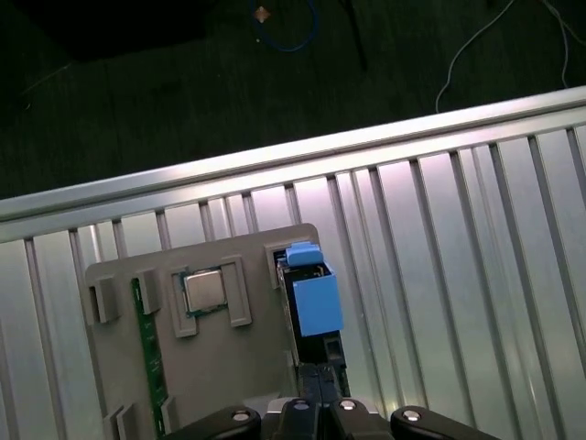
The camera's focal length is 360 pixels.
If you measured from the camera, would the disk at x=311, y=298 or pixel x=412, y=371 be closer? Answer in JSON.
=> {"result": "disk at x=311, y=298"}
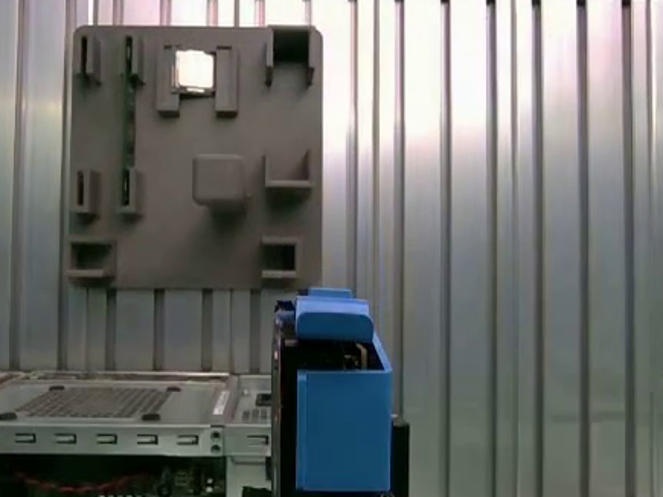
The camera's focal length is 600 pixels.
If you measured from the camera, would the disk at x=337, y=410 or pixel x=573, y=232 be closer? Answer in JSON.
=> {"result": "disk at x=337, y=410"}
